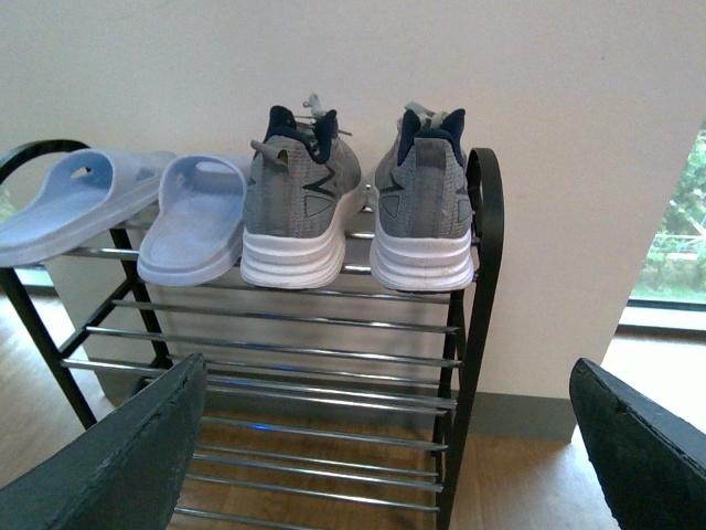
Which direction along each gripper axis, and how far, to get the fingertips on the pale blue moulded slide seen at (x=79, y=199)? 28.3 centimeters to the left, 8.7 centimeters down, 33.7 centimeters forward
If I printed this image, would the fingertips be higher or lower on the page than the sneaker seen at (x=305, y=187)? Lower
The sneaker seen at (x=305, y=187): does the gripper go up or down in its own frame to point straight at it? Down
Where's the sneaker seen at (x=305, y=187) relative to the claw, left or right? Left
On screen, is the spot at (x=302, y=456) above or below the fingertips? Below
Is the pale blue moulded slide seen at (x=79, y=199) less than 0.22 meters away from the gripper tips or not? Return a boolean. False
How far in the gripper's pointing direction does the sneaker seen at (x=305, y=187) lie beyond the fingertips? 24.8 centimeters
